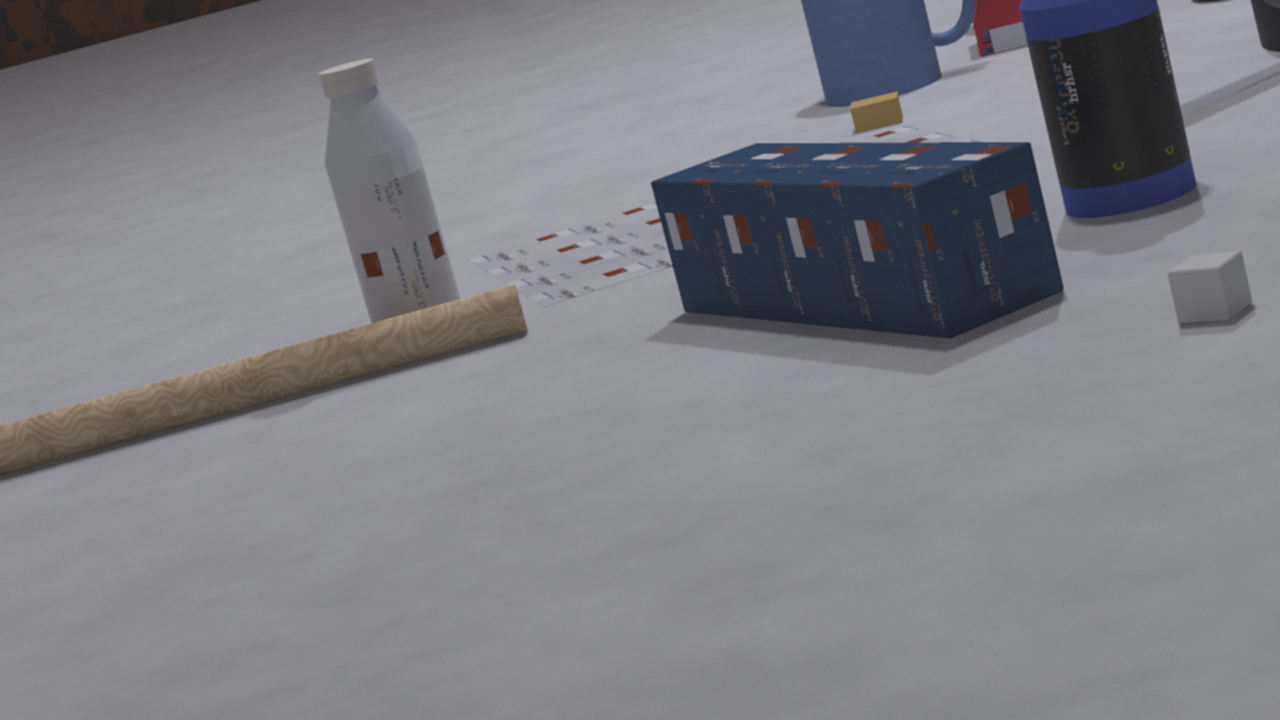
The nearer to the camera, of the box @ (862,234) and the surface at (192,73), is the box @ (862,234).
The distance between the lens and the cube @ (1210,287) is 105 cm.
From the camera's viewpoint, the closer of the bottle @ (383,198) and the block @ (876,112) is the bottle.
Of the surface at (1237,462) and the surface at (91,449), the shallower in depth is the surface at (1237,462).
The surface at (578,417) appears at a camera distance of 118 cm.
